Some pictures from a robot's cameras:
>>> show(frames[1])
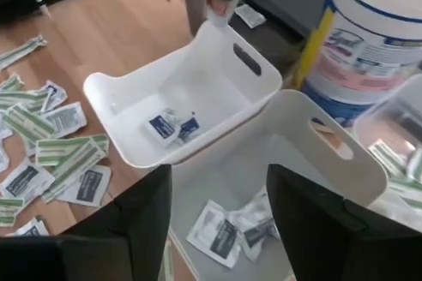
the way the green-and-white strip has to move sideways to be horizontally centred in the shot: right.
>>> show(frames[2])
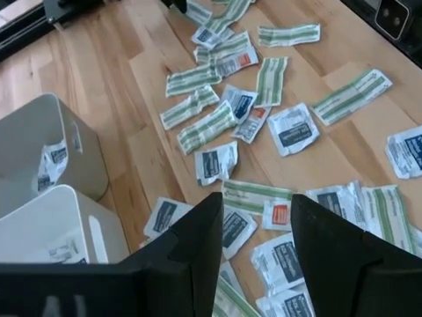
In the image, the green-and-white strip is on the right.
